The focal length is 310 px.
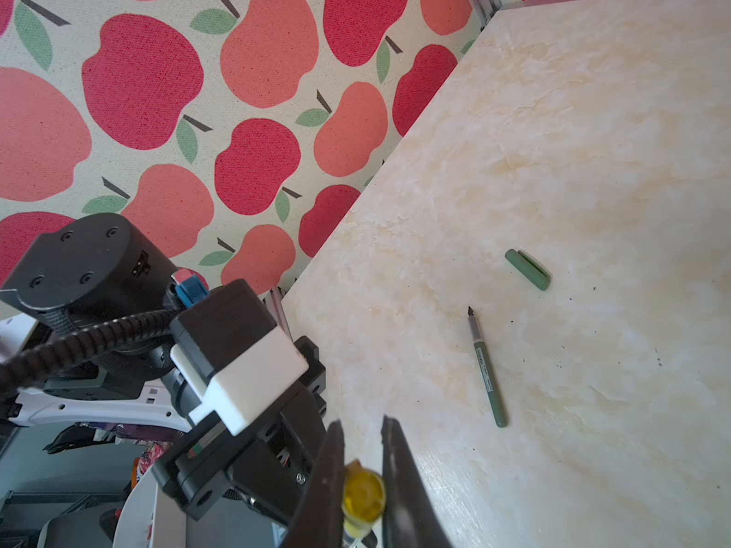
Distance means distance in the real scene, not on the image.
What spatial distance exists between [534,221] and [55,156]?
69.5 cm

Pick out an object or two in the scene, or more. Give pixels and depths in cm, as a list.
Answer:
- dark green pen (487,375): 32.9 cm

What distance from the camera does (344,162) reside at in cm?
66.6

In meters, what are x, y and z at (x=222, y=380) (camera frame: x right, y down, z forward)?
(-0.050, 0.035, 0.109)

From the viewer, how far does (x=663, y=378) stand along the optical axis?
249 millimetres

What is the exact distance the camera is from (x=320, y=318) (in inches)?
22.68

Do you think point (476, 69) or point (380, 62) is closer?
point (476, 69)

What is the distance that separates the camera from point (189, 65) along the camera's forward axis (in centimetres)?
47.5

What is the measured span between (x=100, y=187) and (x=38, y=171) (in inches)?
2.91

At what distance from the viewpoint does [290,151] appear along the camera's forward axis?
606 mm

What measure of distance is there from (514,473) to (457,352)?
0.390ft

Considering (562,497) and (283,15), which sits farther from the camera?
(283,15)

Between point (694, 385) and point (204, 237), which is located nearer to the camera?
point (694, 385)

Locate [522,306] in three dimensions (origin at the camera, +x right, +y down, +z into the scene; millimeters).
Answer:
(171, 32, 342)

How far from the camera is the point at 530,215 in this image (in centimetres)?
37.5

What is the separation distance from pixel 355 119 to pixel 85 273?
576 mm

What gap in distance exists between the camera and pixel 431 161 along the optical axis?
536 mm

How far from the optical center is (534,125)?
1.381 feet
